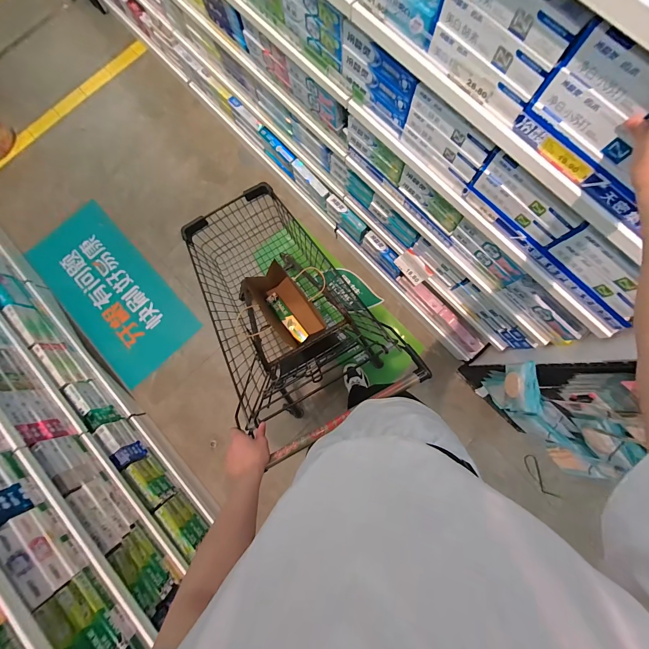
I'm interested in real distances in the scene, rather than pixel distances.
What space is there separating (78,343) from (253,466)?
57.19 inches

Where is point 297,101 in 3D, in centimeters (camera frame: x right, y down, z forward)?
(-9.8, -80.8, 110.7)

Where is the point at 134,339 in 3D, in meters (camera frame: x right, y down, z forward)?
(-1.005, 0.079, 1.621)

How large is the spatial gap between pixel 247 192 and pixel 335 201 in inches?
20.44

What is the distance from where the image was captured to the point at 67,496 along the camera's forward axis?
1.029 m

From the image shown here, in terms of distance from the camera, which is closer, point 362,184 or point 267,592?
point 267,592

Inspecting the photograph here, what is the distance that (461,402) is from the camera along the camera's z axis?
4.993 feet

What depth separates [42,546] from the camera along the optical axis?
872 millimetres

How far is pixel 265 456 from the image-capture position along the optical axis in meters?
0.677

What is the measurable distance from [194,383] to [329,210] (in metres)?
1.119

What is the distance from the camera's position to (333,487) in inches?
14.86

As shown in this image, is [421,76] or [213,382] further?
[213,382]

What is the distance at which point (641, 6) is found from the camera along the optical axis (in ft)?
1.190

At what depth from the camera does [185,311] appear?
5.624ft

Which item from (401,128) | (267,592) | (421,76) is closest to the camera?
(267,592)

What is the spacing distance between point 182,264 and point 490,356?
1.607 metres

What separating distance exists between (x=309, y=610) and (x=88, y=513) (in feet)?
3.966

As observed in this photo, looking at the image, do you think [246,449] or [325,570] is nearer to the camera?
[325,570]

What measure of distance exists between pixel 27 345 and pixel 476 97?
6.058ft

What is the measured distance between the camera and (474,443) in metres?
1.472

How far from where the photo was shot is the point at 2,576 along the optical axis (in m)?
0.759

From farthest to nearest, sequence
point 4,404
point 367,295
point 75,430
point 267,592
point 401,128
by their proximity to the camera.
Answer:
point 367,295, point 75,430, point 4,404, point 401,128, point 267,592

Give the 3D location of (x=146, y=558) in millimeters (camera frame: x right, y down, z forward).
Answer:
(-631, 829, 1085)
